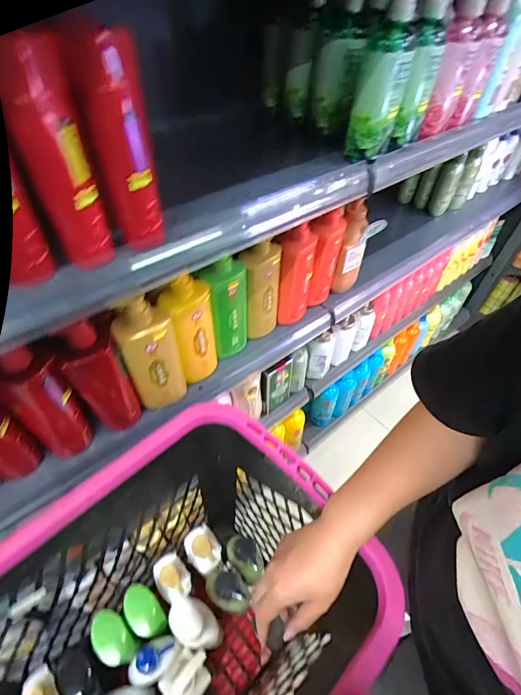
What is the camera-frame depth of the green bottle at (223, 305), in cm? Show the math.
Edge pixels: (218, 260), (242, 350)
Actual size across the view: about 17.5 cm
Size in pixels = sqrt((242 - 218)^2 + (350 - 260)^2) = 93 px
Focal length: about 350 px
Depth = focal length * actual size / size in pixels = 350 * 17.5 / 93 = 65.9 cm
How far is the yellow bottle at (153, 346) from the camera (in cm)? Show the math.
Edge pixels: (128, 300), (174, 402)
Actual size across the view: about 18.6 cm
Size in pixels = sqrt((174 - 128)^2 + (402 - 300)^2) = 112 px
Depth = focal length * actual size / size in pixels = 350 * 18.6 / 112 = 58.1 cm
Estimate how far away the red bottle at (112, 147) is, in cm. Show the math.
Edge pixels: (92, 25), (143, 250)
Actual size across the view: about 22.4 cm
Size in pixels = sqrt((143 - 92)^2 + (250 - 25)^2) = 231 px
Depth = focal length * actual size / size in pixels = 350 * 22.4 / 231 = 33.9 cm
